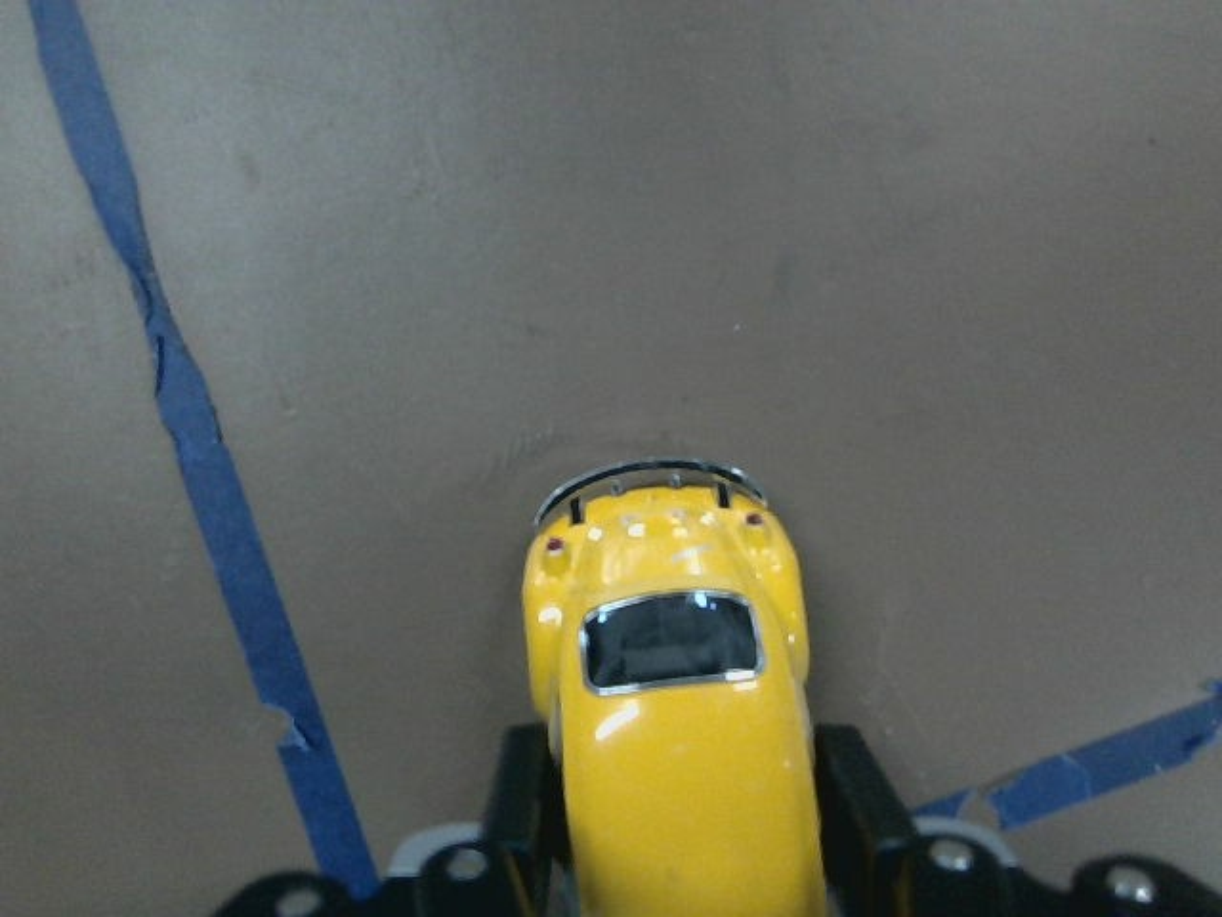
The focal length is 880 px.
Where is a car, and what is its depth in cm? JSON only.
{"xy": [669, 654], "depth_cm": 13.1}
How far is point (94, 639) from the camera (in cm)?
16.7
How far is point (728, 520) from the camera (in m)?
0.148
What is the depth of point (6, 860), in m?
0.167
